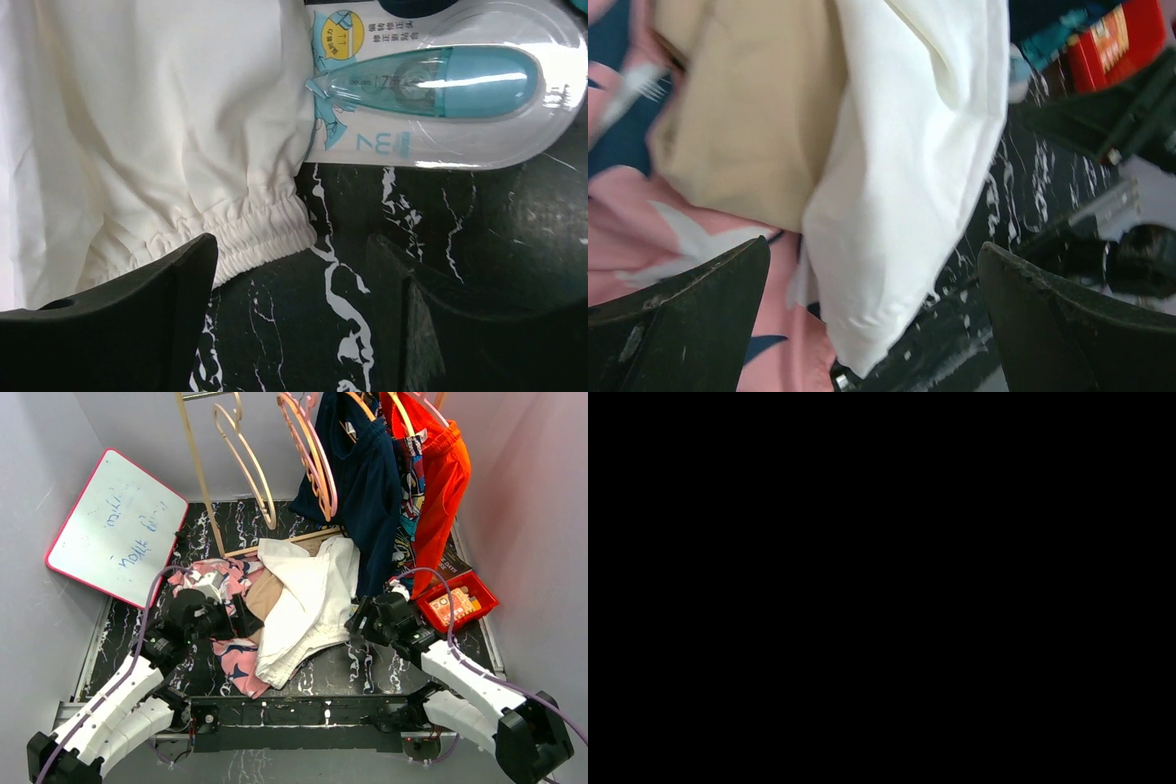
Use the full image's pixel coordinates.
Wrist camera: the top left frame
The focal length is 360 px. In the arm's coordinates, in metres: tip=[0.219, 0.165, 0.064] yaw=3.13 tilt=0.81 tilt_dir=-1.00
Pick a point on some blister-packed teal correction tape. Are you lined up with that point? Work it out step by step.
Blister-packed teal correction tape: at (443, 82)
Where the gripper would land if lowered straight down: (342, 213)
Gap right in the image ≈ 0.051 m
Gap up in the image ≈ 0.065 m
Image right, in the arm's axes = (cos(yaw), sin(yaw)) = (cos(3.13), sin(3.13)) = (-1.000, 0.012)
Image up, in the arm's axes = (-sin(yaw), cos(yaw)) = (-0.012, -1.000)
Move = gap right × image right + gap up × image up = 0.051 × (-1.000, 0.012) + 0.065 × (-0.012, -1.000) = (-0.052, -0.064) m
Target = tip + move = (0.219, 0.165) + (-0.052, -0.064) = (0.167, 0.101) m
Length of the move = √((-0.052)² + (-0.064)²) = 0.082 m
Lined up (within 0.02 m)? 0.082 ≥ 0.02, so no
